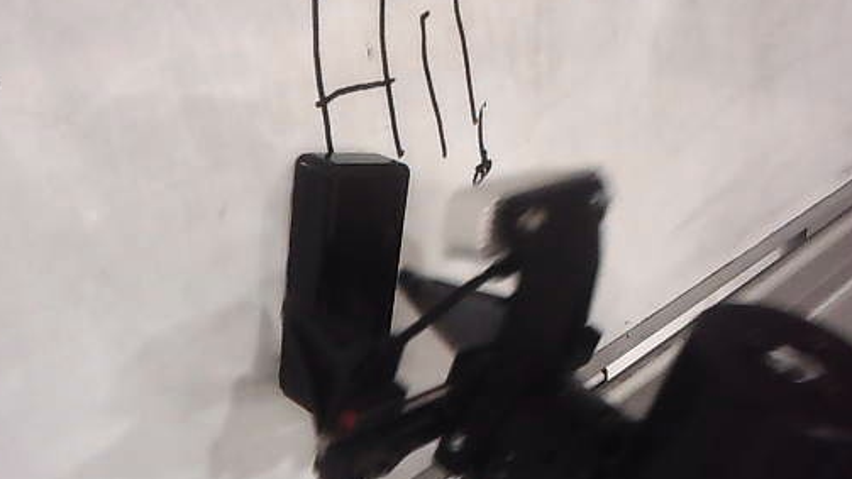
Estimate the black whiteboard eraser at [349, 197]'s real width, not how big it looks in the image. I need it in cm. 5.3 cm
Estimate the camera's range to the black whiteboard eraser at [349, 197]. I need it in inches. 13.4 in
